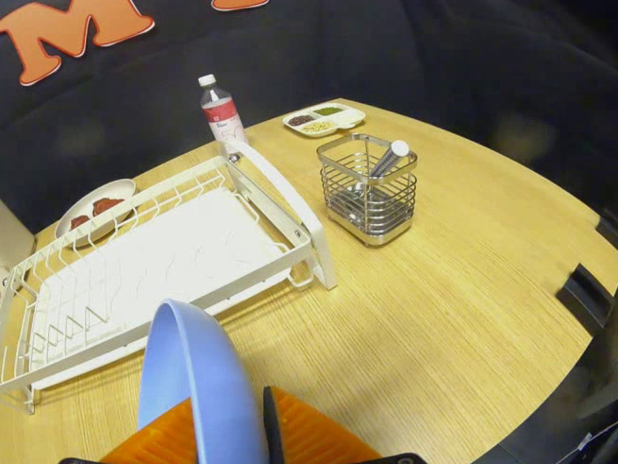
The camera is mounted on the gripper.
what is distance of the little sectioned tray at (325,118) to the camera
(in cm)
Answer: 66.2 centimetres.
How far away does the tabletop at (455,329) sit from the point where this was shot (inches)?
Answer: 9.1 inches.
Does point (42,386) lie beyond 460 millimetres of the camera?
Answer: No.
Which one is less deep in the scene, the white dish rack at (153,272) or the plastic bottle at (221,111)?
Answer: The white dish rack.
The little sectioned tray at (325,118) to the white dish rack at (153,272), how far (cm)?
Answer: 52.6 centimetres.
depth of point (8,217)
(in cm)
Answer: 41.0 centimetres.
